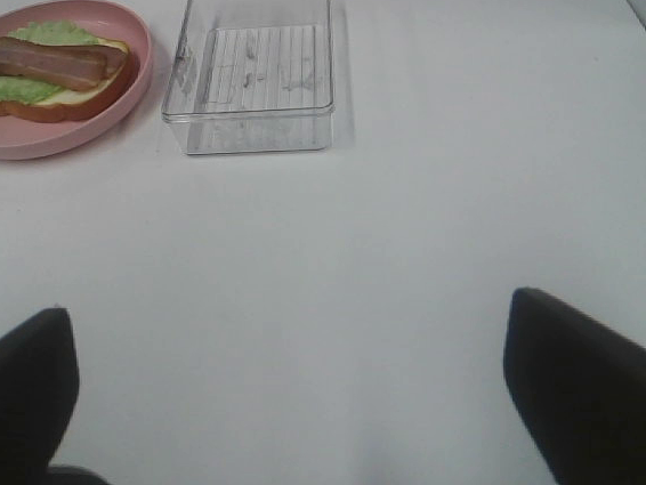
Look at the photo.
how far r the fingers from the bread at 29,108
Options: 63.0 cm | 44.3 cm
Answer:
44.3 cm
